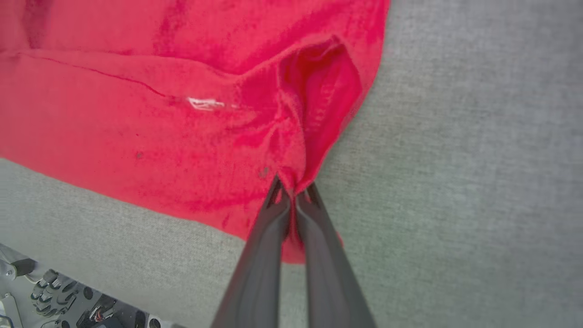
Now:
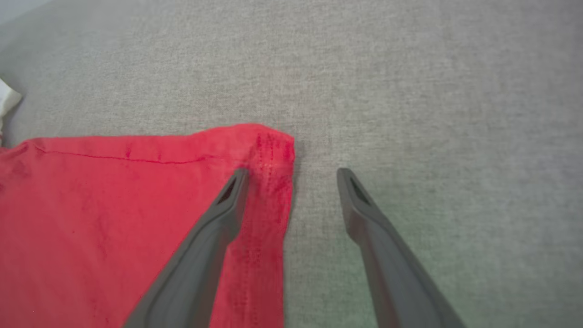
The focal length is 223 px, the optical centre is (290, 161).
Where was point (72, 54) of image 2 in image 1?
out of view
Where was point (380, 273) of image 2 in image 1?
on the gripper
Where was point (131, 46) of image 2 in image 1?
out of view
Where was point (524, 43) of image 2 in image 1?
out of view
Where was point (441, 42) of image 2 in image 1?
out of view
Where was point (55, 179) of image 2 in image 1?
out of view
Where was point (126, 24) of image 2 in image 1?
out of view
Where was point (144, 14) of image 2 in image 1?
out of view
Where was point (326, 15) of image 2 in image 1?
out of view
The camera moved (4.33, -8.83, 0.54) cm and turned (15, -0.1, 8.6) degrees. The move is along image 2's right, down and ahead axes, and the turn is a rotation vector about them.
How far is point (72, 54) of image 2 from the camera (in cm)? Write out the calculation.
Match in image 1: out of view, so can't triangulate
Estimated depth ≈ 20.0 cm
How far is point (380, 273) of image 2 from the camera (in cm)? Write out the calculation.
Match in image 1: it moves with the camera, so can't triangulate
Estimated depth ≈ 6.4 cm
